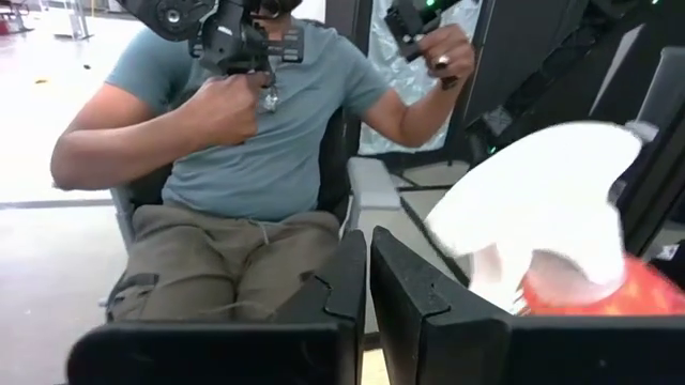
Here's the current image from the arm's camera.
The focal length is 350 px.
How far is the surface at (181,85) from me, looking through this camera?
Somewhere near 66.7 centimeters.
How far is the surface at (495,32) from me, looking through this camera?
Somewhere near 244.4 centimeters.
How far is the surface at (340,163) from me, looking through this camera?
Somewhere near 99.2 centimeters.
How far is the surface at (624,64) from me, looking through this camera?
Somewhere near 272.1 centimeters.
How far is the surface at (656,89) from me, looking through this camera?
Somewhere near 153.2 centimeters.
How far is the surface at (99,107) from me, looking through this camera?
Somewhere near 55.6 centimeters.
